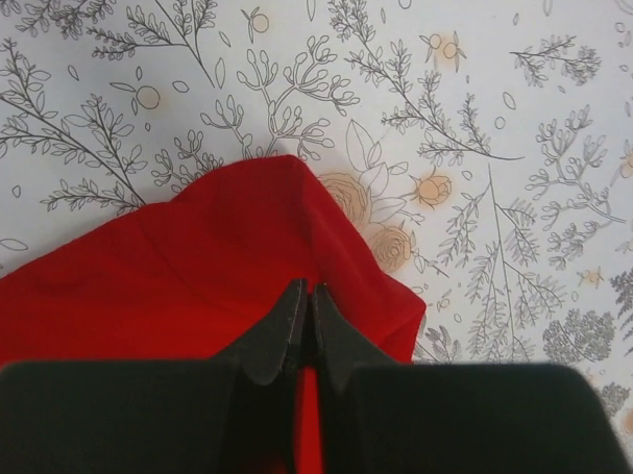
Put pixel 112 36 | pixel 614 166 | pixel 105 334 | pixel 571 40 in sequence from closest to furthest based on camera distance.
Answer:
pixel 112 36
pixel 105 334
pixel 571 40
pixel 614 166

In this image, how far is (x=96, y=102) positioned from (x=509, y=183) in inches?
8.14

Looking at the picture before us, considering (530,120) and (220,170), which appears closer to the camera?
(220,170)

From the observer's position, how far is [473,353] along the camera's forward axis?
271mm

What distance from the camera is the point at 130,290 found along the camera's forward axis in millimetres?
178

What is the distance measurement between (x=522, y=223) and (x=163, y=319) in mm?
204

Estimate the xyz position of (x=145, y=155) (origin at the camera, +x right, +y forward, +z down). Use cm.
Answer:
(-7.3, 17.3, -3.5)

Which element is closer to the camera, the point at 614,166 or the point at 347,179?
the point at 347,179

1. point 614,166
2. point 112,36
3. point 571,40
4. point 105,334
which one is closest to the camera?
point 112,36

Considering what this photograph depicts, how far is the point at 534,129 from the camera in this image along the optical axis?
218 mm

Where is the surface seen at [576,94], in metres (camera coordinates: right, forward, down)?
(0.137, 0.216, -0.076)

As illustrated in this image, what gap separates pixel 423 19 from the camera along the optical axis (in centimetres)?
18.2

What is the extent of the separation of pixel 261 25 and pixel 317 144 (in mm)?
55

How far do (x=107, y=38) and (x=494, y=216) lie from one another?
0.680 ft

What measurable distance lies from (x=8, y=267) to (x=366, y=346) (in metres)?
0.171

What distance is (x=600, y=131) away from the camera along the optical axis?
22.9 cm

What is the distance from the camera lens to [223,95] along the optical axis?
6.79 inches

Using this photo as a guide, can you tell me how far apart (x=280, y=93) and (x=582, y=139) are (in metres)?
0.172

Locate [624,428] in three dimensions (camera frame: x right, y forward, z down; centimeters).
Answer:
(26.9, 35.6, 16.8)

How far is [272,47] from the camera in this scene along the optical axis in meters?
0.170

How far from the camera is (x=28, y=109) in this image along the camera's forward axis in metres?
0.156

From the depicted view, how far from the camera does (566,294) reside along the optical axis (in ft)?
0.894
